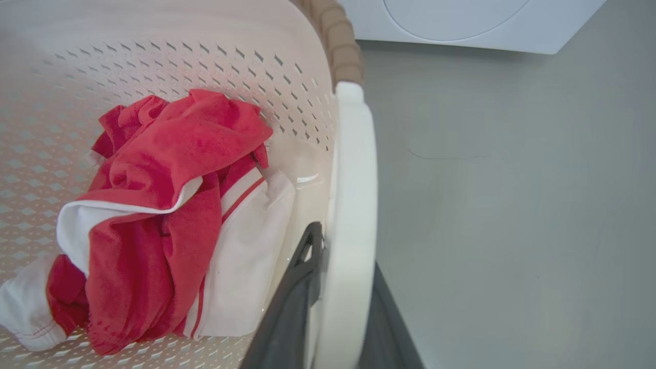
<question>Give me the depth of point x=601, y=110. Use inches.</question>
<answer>approximately 9.2 in</answer>
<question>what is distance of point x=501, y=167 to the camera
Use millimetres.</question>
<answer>approximately 242 mm</answer>
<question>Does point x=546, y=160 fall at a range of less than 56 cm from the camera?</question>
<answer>yes</answer>
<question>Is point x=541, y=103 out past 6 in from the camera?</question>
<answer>yes</answer>
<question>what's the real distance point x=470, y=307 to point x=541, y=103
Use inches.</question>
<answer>approximately 8.4 in</answer>
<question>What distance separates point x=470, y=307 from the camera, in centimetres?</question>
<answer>approximately 22.2 cm</answer>
